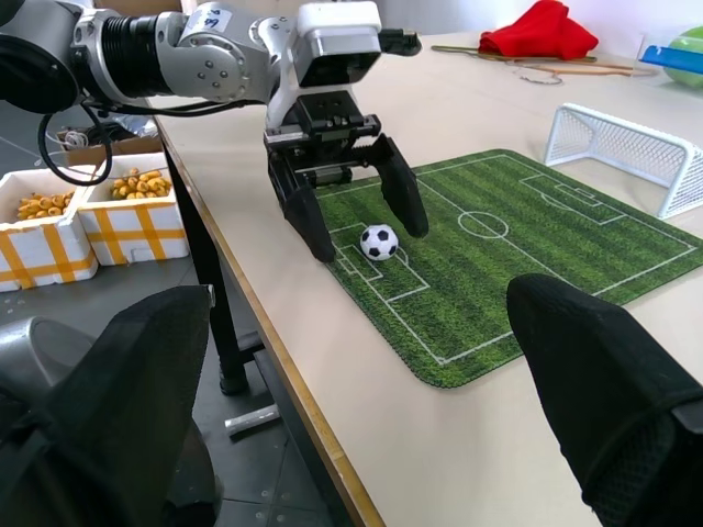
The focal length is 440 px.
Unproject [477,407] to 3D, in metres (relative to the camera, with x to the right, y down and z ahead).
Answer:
(0.054, 0.061, 0.179)

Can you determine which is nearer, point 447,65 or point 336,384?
point 336,384

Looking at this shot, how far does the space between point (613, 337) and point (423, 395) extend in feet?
0.413

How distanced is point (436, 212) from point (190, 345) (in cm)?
24.8

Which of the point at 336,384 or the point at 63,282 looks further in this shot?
the point at 63,282

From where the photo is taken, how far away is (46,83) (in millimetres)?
305

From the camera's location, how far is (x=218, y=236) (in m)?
0.288

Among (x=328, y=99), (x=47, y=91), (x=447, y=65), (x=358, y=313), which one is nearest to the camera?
(x=358, y=313)

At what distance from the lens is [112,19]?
305 millimetres

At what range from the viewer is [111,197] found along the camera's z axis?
156.6 cm

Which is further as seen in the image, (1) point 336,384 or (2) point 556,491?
(1) point 336,384

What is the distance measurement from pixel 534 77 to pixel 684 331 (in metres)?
0.540

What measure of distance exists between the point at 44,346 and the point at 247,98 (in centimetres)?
25.7

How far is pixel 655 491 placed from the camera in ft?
0.197

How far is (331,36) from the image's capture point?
22.1 cm

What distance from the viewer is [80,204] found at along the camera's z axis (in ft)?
4.613

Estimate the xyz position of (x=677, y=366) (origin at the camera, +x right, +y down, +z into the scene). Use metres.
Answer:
(0.047, 0.015, 0.061)

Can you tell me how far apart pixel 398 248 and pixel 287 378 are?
114 mm

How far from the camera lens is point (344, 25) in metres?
0.223

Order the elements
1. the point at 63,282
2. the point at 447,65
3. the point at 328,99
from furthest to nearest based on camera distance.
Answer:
the point at 63,282 → the point at 447,65 → the point at 328,99

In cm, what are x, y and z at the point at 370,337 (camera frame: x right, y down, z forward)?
(1.2, 3.7, 21.3)

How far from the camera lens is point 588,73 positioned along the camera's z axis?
0.666 meters

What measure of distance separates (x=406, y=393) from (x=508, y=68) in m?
0.655
